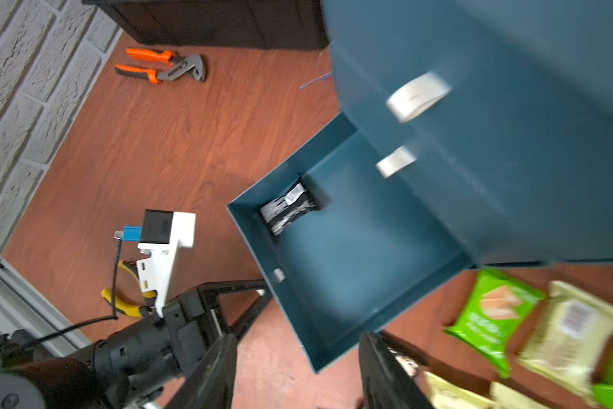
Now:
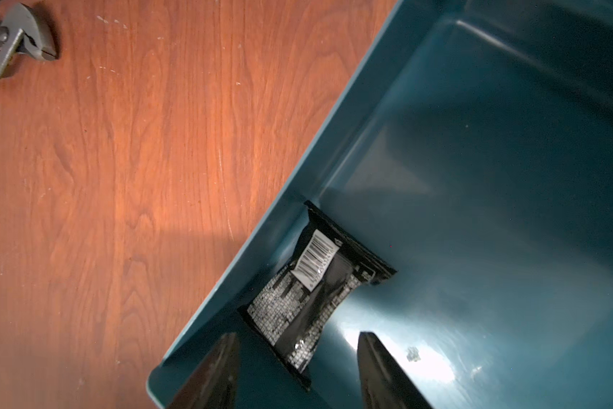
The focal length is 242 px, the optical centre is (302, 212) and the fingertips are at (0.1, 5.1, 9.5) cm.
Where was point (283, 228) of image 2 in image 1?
[286, 182]
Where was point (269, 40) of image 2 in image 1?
[303, 109]
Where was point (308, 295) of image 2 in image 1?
[287, 206]
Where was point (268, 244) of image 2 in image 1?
[278, 186]
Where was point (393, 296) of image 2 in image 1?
[321, 218]
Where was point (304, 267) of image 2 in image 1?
[289, 196]
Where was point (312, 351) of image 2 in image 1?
[283, 226]
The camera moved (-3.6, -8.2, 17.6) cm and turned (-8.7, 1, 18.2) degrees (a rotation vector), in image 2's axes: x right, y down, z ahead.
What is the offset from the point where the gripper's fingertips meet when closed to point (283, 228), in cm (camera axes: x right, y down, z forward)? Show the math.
In image 1: (286, 182)
Lens distortion: small, but non-square pixels can throw off triangulation
Depth by eye: about 13.2 cm
Right of the camera = (x - centre x) * depth / focal length = (283 - 302) * 13.2 / 242 = -1.0 cm
Down from the camera = (y - centre y) * depth / focal length = (228 - 212) * 13.2 / 242 = 0.9 cm
From the fingertips = (right, down, depth) - fingertips = (-1.0, 0.9, 13.2) - (0.1, 5.1, 9.5) = (-1.1, -4.2, 3.7) cm
Would the fingertips close on that exact spot? no
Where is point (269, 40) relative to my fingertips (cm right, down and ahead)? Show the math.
In image 1: (303, 109)
Lens distortion: small, but non-square pixels can throw off triangulation
Depth by eye: about 15.4 cm
Right of the camera: about -2.1 cm
Down from the camera: about -10.2 cm
From the fingertips = (right, down, depth) - fingertips = (-2.1, -10.2, 15.4) - (0.1, 5.1, 9.5) = (-2.2, -15.3, 5.9) cm
Would the fingertips close on that exact spot? no
